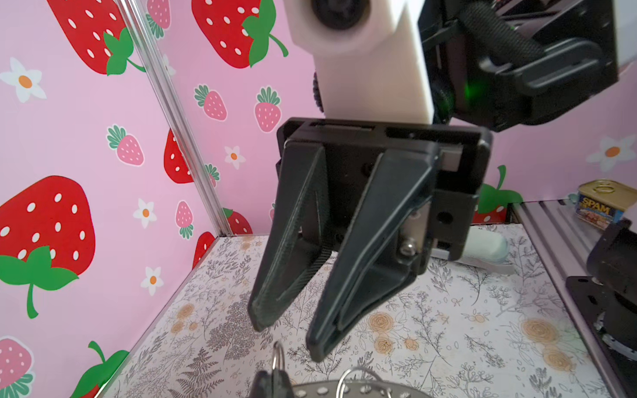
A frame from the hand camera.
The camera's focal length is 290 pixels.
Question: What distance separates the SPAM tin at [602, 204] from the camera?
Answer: 57.5 cm

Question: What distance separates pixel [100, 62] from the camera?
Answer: 56.0 cm

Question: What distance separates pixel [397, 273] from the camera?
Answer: 14.4 cm

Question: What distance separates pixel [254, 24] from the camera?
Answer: 60.3 cm

